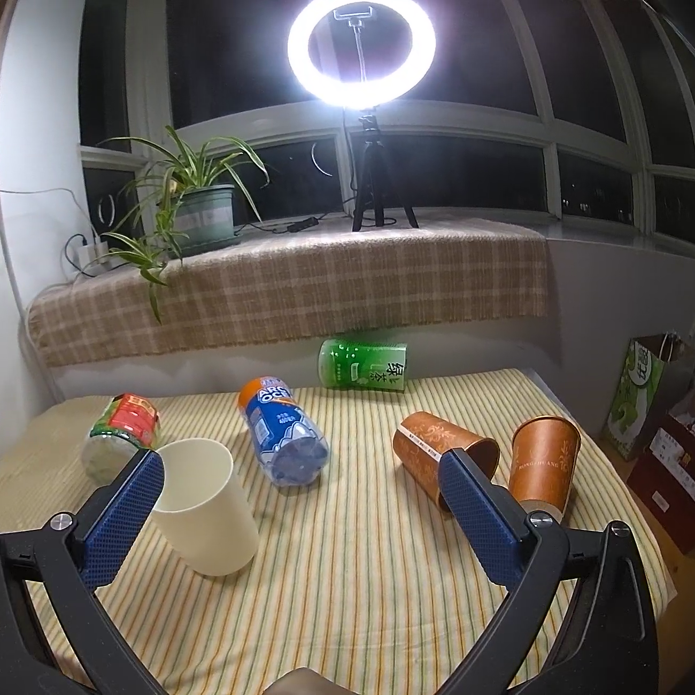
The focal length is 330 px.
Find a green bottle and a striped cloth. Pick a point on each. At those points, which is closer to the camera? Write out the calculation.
Green bottle: pixel (347, 363), depth ≈ 42.3 cm
Striped cloth: pixel (362, 587), depth ≈ 19.5 cm
Comparison: 19.5 < 42.3
Closer: striped cloth
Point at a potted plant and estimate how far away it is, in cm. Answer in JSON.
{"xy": [187, 175], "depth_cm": 50.6}
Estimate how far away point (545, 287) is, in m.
0.394
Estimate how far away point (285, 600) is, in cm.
19.3
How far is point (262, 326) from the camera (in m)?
0.468
